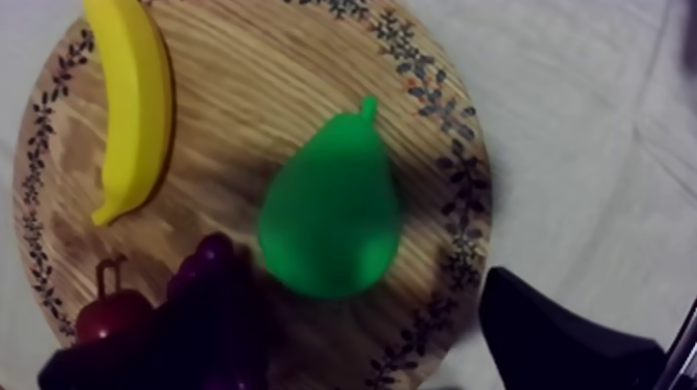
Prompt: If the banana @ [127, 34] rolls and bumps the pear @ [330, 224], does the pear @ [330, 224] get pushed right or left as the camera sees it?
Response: right

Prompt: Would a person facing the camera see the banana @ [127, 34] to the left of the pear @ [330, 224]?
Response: no

